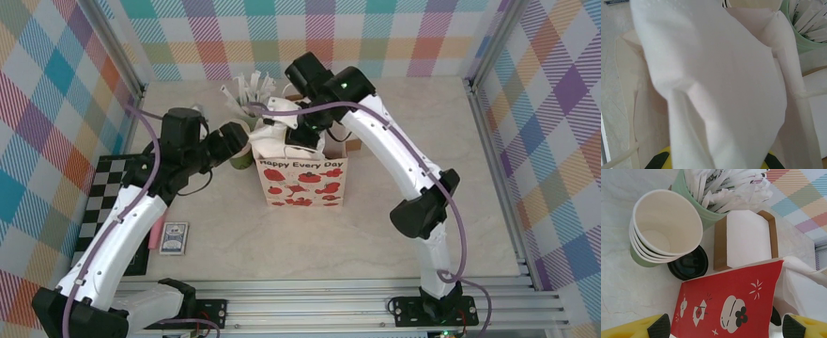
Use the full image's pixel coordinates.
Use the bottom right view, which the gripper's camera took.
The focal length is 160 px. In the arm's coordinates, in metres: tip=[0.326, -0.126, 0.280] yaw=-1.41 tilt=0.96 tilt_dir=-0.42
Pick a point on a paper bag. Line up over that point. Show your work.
Paper bag: pixel (727, 303)
Where the gripper would land: (639, 316)
Error right in the image ≈ 0.059 m
Error up in the image ≈ 0.017 m
Image right, in the arm's axes = (cos(yaw), sin(yaw)) = (cos(-1.41), sin(-1.41)) = (0.160, -0.987)
Image up, in the arm's axes = (-sin(yaw), cos(yaw)) = (0.987, 0.160)
Move = error right × image right + error up × image up = 0.059 × (0.160, -0.987) + 0.017 × (0.987, 0.160) = (0.026, -0.056) m
Target = tip + move = (0.326, -0.126) + (0.026, -0.056) = (0.352, -0.182) m
Distance to move = √(0.026² + (-0.056)²) = 0.062 m
Lined up to begin with (within 0.02 m)? 0.062 ≥ 0.02, so no
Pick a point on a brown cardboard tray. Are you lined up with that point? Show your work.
Brown cardboard tray: pixel (745, 237)
Where the gripper would land: (639, 316)
Error right in the image ≈ 0.234 m
Error up in the image ≈ 0.211 m
Image right, in the arm's axes = (cos(yaw), sin(yaw)) = (cos(-1.41), sin(-1.41)) = (0.160, -0.987)
Image up, in the arm's axes = (-sin(yaw), cos(yaw)) = (0.987, 0.160)
Move = error right × image right + error up × image up = 0.234 × (0.160, -0.987) + 0.211 × (0.987, 0.160) = (0.246, -0.197) m
Target = tip + move = (0.326, -0.126) + (0.246, -0.197) = (0.572, -0.323) m
Distance to move = √(0.246² + (-0.197)²) = 0.315 m
Lined up (within 0.02 m)? 0.315 ≥ 0.02, so no
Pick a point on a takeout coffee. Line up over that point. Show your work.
Takeout coffee: pixel (688, 263)
Where the gripper would land: (639, 316)
Error right in the image ≈ 0.078 m
Error up in the image ≈ 0.112 m
Image right, in the arm's axes = (cos(yaw), sin(yaw)) = (cos(-1.41), sin(-1.41)) = (0.160, -0.987)
Image up, in the arm's axes = (-sin(yaw), cos(yaw)) = (0.987, 0.160)
Move = error right × image right + error up × image up = 0.078 × (0.160, -0.987) + 0.112 × (0.987, 0.160) = (0.123, -0.059) m
Target = tip + move = (0.326, -0.126) + (0.123, -0.059) = (0.449, -0.185) m
Distance to move = √(0.123² + (-0.059)²) = 0.136 m
Lined up to begin with (within 0.02 m)? 0.136 ≥ 0.02, so no
